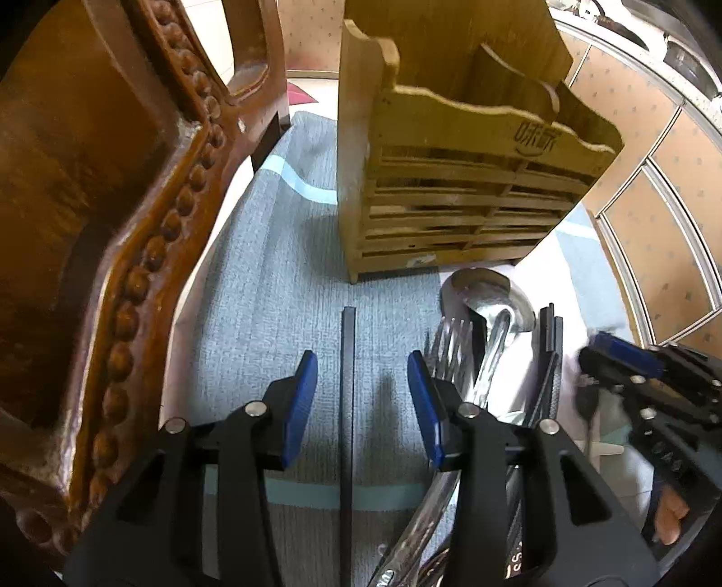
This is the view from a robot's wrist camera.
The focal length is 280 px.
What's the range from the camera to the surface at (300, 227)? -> 0.190 metres
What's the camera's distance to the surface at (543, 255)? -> 0.204 metres
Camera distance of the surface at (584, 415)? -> 0.139 metres
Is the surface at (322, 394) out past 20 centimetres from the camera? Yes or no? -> No
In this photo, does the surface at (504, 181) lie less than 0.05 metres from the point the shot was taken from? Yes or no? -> No
